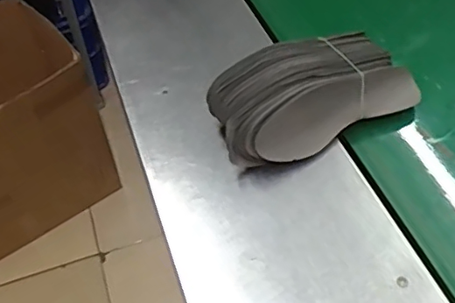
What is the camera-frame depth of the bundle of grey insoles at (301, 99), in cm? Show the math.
Edges: (230, 158), (410, 72)
Physical span across the line of sight ≈ 25.5 cm
Apparent span = √((410 - 230)² + (158 - 72)²) = 199 px
Focal length ≈ 540 px
Distance from the camera = focal length · physical span / apparent span = 540 · 25.5 / 199 = 69.2 cm
